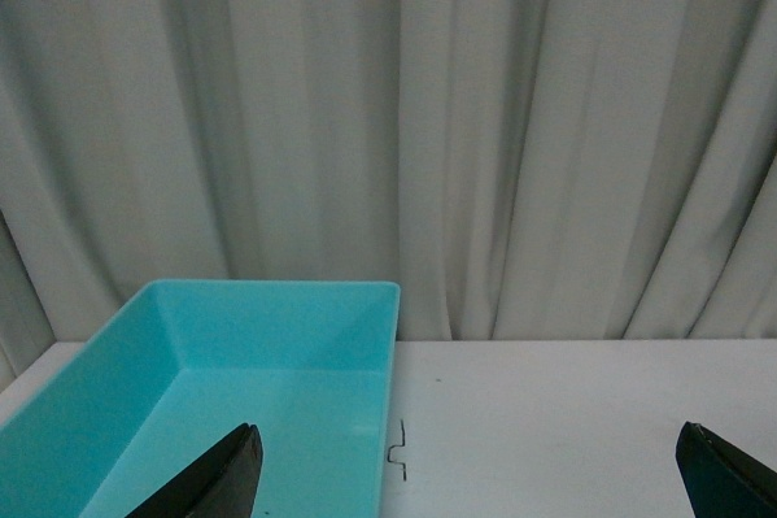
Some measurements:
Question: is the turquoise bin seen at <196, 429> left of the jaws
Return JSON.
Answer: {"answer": true}

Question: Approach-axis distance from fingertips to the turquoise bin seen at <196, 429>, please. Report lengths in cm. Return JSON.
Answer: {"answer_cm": 27.8}

